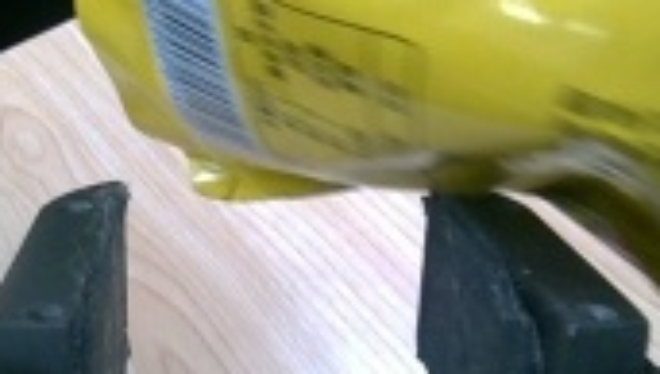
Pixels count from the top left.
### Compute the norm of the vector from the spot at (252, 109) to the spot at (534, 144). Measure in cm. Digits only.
3.4

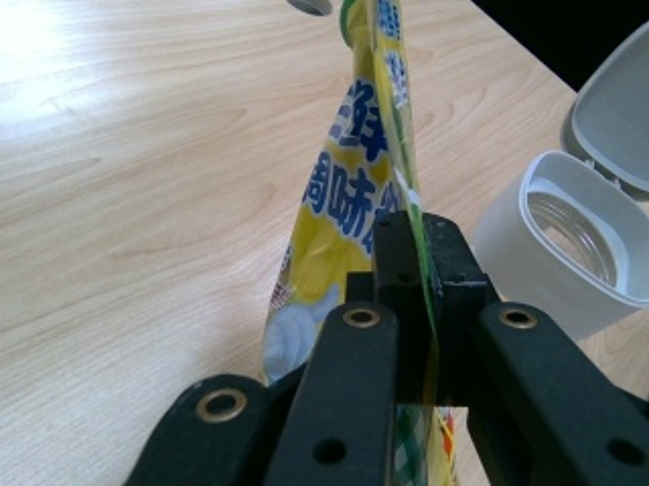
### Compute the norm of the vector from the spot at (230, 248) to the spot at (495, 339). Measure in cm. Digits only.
19.2

